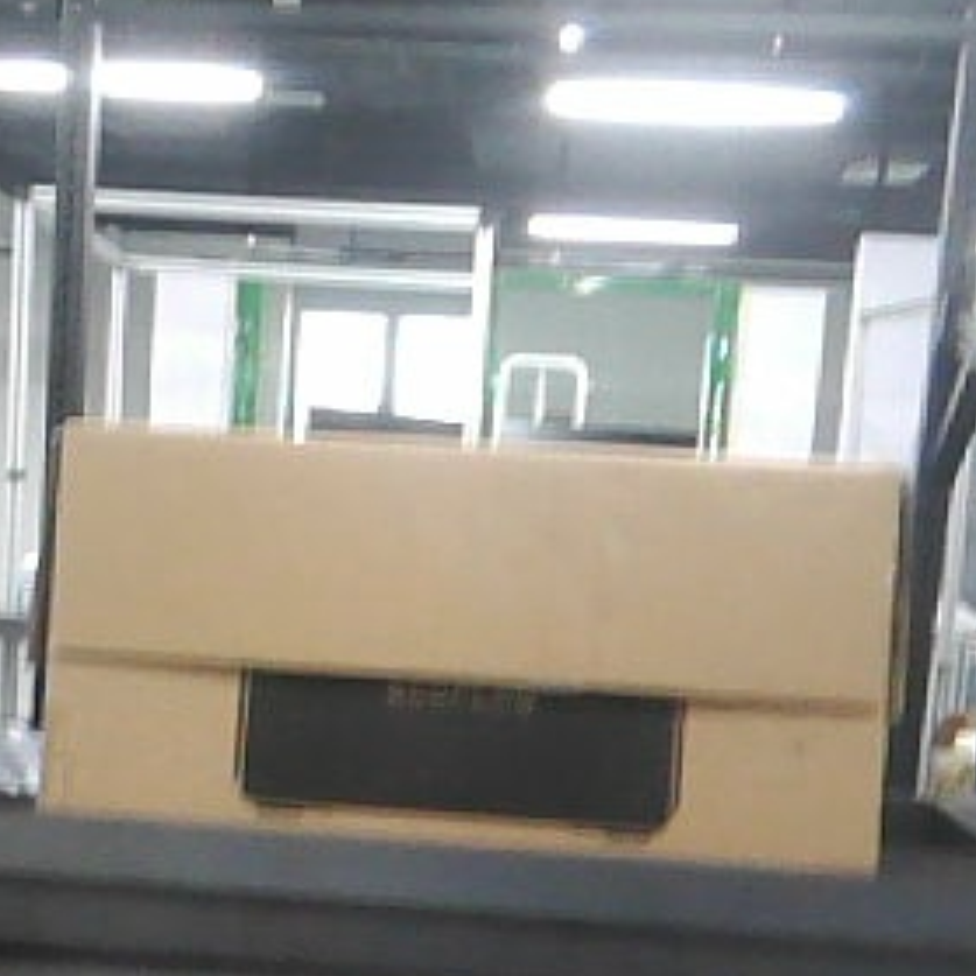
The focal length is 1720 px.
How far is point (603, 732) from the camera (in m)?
0.94
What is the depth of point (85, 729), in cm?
91.9
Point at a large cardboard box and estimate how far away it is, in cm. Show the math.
Pixel: (341, 638)
Opposite edges: (458, 842), (482, 451)
Apparent size = √((482 - 458)² + (842 - 451)²) = 392 px
True size ≈ 21.4 cm
Distance = focal length × true size / apparent size = 1720 × 21.4 / 392 = 93.9 cm
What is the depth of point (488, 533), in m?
0.91
